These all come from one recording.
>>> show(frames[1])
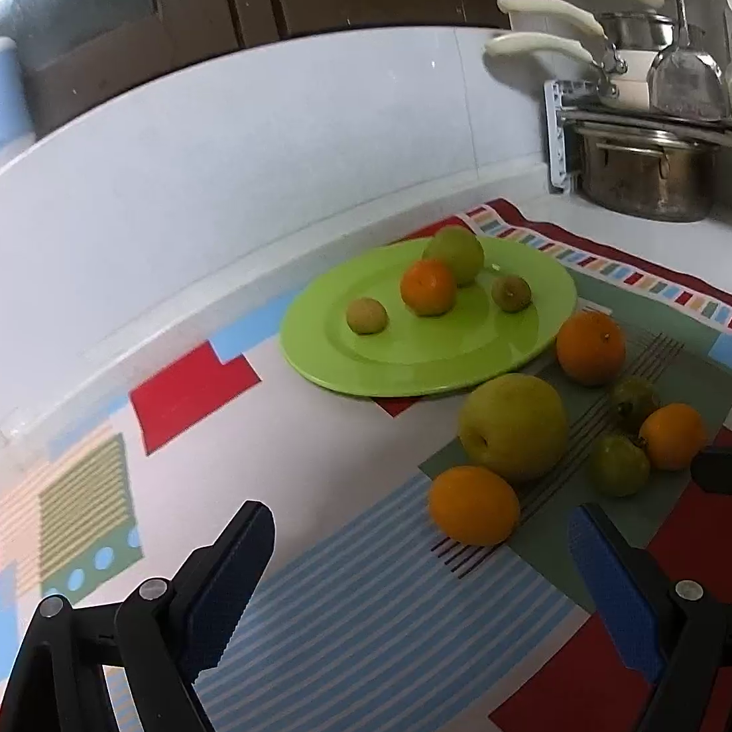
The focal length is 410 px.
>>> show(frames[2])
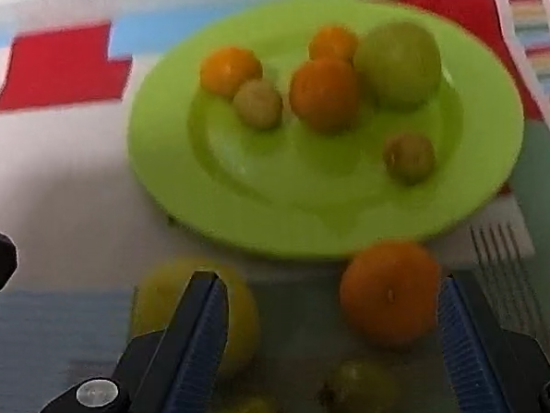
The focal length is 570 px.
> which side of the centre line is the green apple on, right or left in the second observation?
Right
